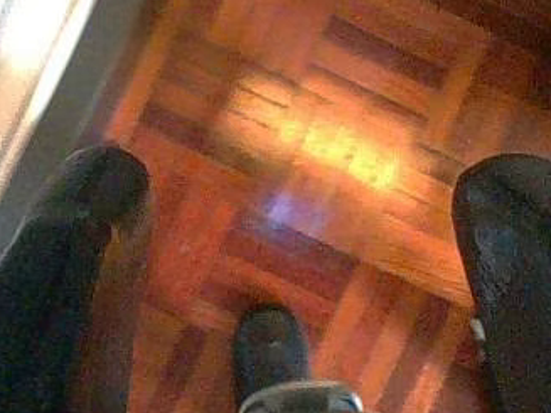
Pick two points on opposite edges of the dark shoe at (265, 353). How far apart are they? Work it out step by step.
Physical size ≈ 6.8 cm
Edges: (233, 357), (307, 349)
Size in the image = √((307 − 233)² + (357 − 349)²) = 74 px
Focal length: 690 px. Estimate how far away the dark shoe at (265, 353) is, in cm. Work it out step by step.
Depth = focal length × physical size / size in the image = 690 × 6.8 / 74 = 63.4 cm
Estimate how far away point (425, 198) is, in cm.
67.3
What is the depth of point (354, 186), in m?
0.674
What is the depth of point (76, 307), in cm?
6.6
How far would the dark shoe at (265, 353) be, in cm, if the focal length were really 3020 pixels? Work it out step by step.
Depth = focal length × physical size / size in the image = 3020 × 6.8 / 74 = 277.5 cm
